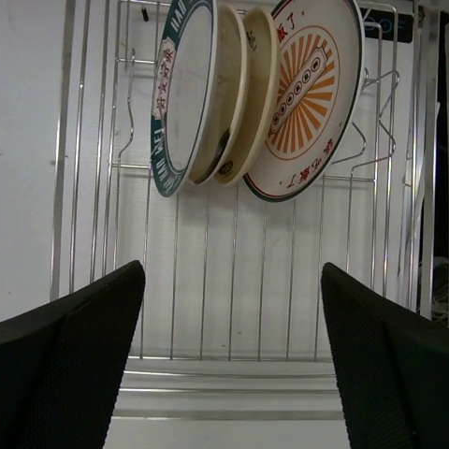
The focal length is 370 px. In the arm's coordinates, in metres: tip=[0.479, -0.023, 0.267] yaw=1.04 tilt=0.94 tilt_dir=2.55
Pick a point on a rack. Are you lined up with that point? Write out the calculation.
Rack: at (234, 261)
Where the gripper would land, going straight down: (226, 256)
Offset right in the image ≈ 0.009 m
Offset up in the image ≈ -0.005 m
Image right, in the arm's axes = (cos(yaw), sin(yaw)) = (cos(1.04), sin(1.04)) = (0.506, 0.862)
Image up, in the arm's axes = (-sin(yaw), cos(yaw)) = (-0.862, 0.506)
Move = offset right · image right + offset up · image up = 0.009 · (0.506, 0.862) + (-0.005) · (-0.862, 0.506) = (0.009, 0.005) m
Goal = tip + move = (0.479, -0.023) + (0.009, 0.005) = (0.488, -0.018) m
Length of the move = √(0.009² + 0.005²) = 0.010 m
Lined up (within 0.02 m)? 0.010 < 0.02, so yes
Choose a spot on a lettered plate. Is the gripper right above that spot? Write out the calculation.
Lettered plate: at (321, 32)
Where the gripper would land, going straight down: (226, 256)
Offset right in the image ≈ 0.075 m
Offset up in the image ≈ 0.183 m
Image right, in the arm's axes = (cos(yaw), sin(yaw)) = (cos(1.04), sin(1.04)) = (0.506, 0.862)
Image up, in the arm's axes = (-sin(yaw), cos(yaw)) = (-0.862, 0.506)
Move = offset right · image right + offset up · image up = 0.075 · (0.506, 0.862) + 0.183 · (-0.862, 0.506) = (-0.120, 0.157) m
Goal = tip + move = (0.479, -0.023) + (-0.120, 0.157) = (0.359, 0.134) m
Length of the move = √((-0.120)² + 0.157²) = 0.198 m
Lined up (within 0.02 m)? 0.198 ≥ 0.02, so no
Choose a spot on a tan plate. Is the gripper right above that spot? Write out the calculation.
Tan plate: at (265, 63)
Where the gripper would land, going straight down: (226, 256)
Offset right in the image ≈ 0.026 m
Offset up in the image ≈ 0.145 m
Image right, in the arm's axes = (cos(yaw), sin(yaw)) = (cos(1.04), sin(1.04)) = (0.506, 0.862)
Image up, in the arm's axes = (-sin(yaw), cos(yaw)) = (-0.862, 0.506)
Move = offset right · image right + offset up · image up = 0.026 · (0.506, 0.862) + 0.145 · (-0.862, 0.506) = (-0.112, 0.096) m
Goal = tip + move = (0.479, -0.023) + (-0.112, 0.096) = (0.367, 0.073) m
Length of the move = √((-0.112)² + 0.096²) = 0.148 m
Lined up (within 0.02 m)? 0.148 ≥ 0.02, so no
